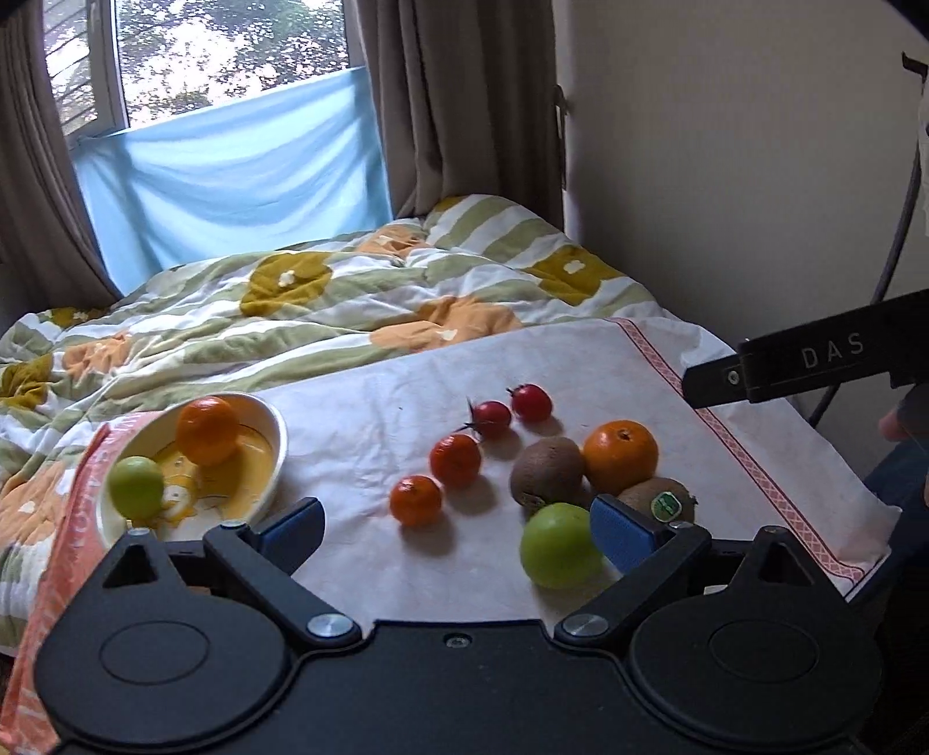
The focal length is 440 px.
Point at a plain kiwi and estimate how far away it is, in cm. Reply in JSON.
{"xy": [546, 473], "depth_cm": 28.4}
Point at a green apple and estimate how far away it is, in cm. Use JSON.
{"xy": [559, 557], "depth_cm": 23.7}
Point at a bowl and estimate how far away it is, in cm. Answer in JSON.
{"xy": [256, 412], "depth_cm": 36.7}
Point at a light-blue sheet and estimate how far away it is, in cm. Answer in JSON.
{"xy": [276, 169], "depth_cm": 127.7}
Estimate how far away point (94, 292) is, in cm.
113.4
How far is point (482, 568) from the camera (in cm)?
27.1
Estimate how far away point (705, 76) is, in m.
0.628
